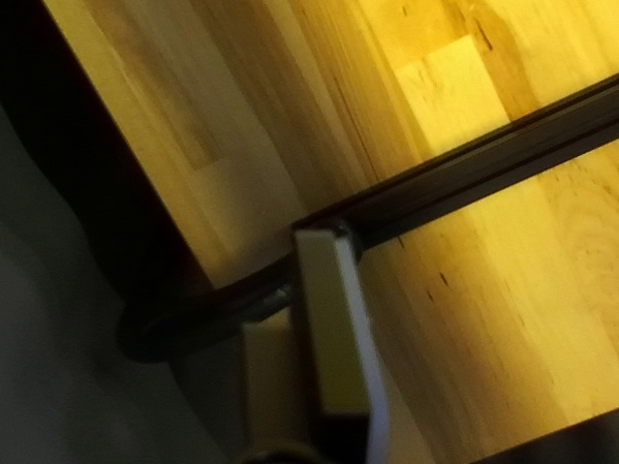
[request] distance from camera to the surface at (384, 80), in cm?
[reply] Maybe 48.2cm.
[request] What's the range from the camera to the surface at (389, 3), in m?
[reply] 0.470m.
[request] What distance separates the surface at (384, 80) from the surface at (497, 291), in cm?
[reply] Around 11.4cm.
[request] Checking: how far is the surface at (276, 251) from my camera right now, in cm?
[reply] I'd say 51.4cm.
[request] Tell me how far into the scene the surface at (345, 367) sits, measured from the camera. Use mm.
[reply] The camera is 113mm from the surface at (345, 367).
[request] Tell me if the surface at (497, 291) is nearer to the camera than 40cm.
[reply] no
